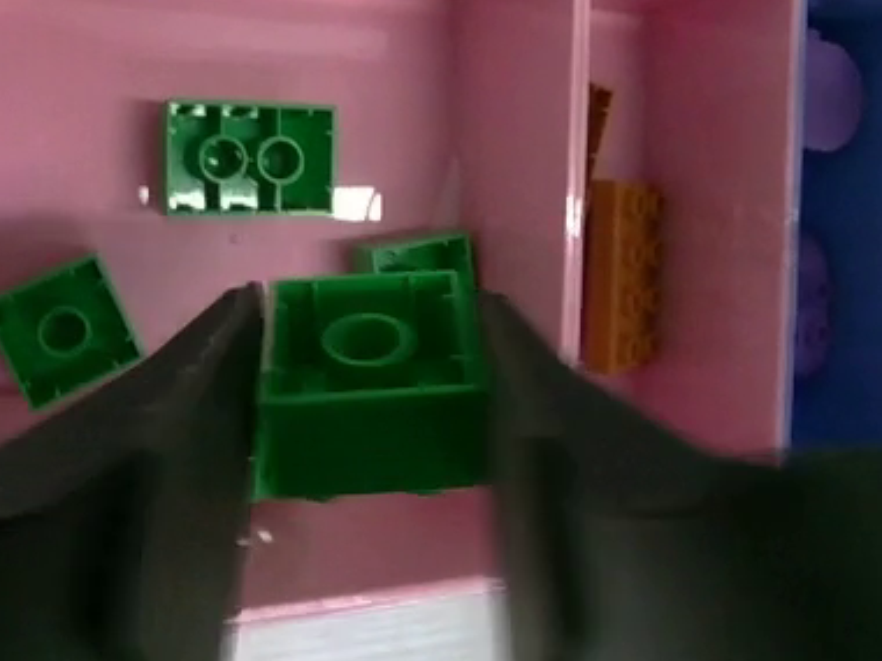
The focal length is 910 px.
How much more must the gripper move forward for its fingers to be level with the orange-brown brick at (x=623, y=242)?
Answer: Looks like 9.9cm.
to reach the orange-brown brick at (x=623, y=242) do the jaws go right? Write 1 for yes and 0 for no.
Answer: 1
